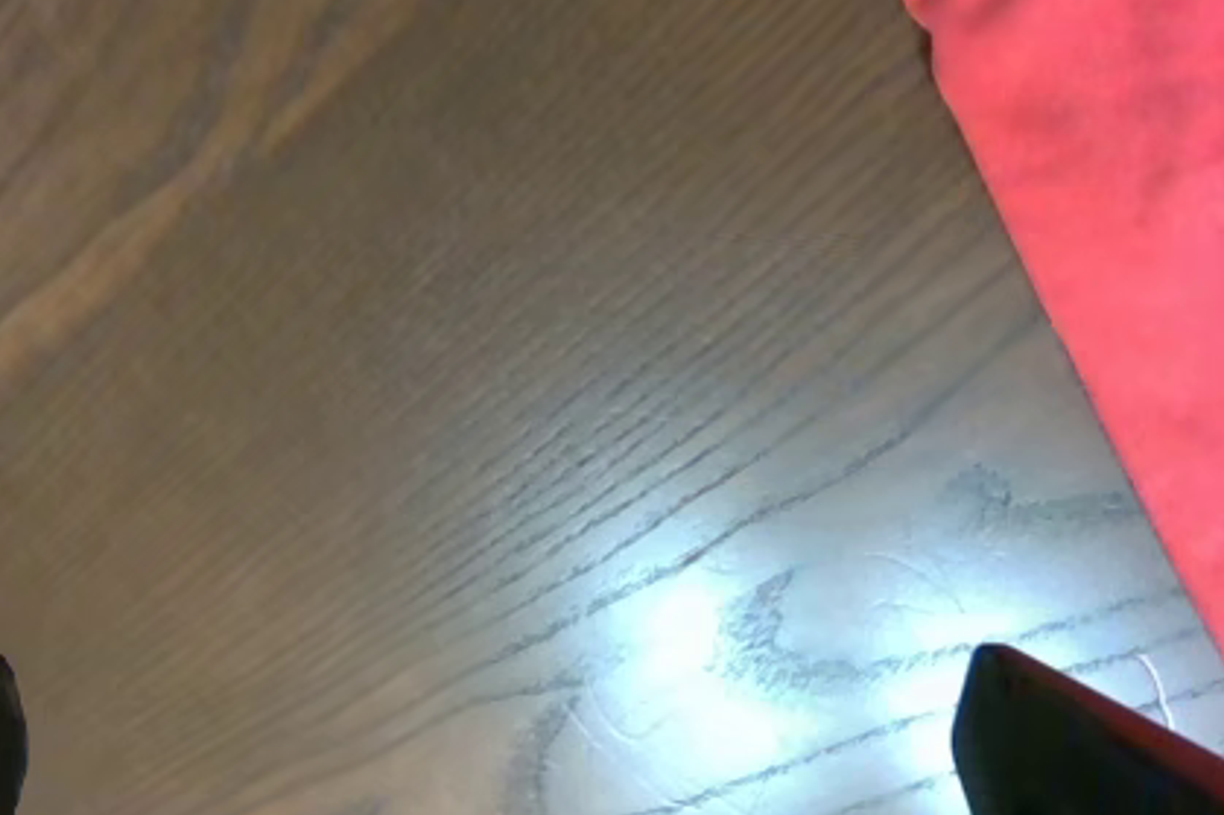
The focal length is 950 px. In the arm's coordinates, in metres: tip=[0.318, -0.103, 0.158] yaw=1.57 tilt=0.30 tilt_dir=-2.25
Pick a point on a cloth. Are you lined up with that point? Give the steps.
Cloth: pixel (1169, 4)
Where the gripper would land: (632, 363)
Offset right in the image ~ 0.111 m
Offset up in the image ~ 0.087 m
Image right, in the arm's axes = (cos(yaw), sin(yaw)) = (cos(1.57), sin(1.57)) = (0.001, 1.000)
Image up, in the arm's axes = (-sin(yaw), cos(yaw)) = (-1.000, 0.001)
Move = offset right * image right + offset up * image up = 0.111 * (0.001, 1.000) + 0.087 * (-1.000, 0.001) = (-0.087, 0.111) m
Goal = tip + move = (0.318, -0.103) + (-0.087, 0.111) = (0.231, 0.008) m
Length of the move = sqrt((-0.087)**2 + 0.111**2) = 0.141 m
Lined up (within 0.02 m)? 0.141 >= 0.02, so no
